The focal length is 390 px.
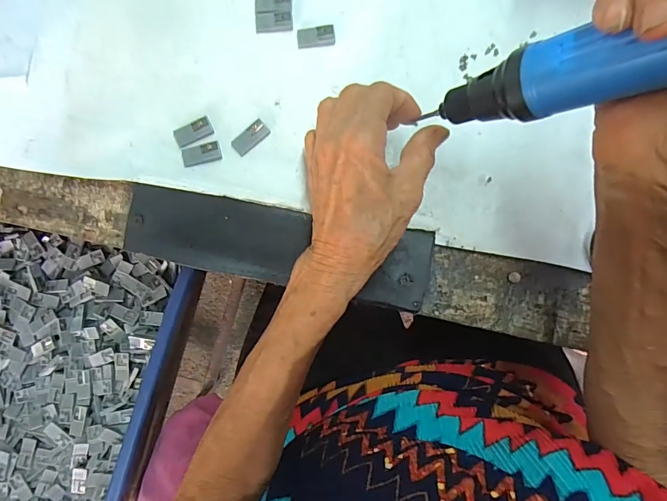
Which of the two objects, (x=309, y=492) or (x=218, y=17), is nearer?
(x=309, y=492)

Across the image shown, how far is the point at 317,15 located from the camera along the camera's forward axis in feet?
0.970

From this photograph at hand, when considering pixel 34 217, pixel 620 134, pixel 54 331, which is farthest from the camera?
pixel 54 331

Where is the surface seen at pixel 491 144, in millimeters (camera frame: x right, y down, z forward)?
(112, -76, 295)

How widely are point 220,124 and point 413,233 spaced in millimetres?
161

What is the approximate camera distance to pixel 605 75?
0.543 ft

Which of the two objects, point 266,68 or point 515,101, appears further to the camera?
point 266,68

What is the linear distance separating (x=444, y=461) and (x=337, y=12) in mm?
316

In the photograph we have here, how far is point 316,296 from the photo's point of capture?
22.6 centimetres

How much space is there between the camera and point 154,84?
0.284m

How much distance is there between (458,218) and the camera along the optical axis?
0.289m

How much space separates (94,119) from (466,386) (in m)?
0.358

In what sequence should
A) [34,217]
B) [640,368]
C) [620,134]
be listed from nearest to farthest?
[620,134] → [640,368] → [34,217]

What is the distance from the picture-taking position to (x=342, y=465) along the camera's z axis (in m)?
0.241

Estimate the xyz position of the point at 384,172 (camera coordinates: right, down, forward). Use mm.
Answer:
(27, -43, 221)

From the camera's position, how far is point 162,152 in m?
0.274

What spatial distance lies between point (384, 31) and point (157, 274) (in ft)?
0.995

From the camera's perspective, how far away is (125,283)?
0.384 metres

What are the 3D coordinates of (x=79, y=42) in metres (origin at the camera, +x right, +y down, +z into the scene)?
(-0.194, -0.159, 0.279)

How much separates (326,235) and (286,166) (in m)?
0.083

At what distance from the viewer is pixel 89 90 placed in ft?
0.909

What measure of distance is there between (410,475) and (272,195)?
19.3 cm

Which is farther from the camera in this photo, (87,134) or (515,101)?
(87,134)
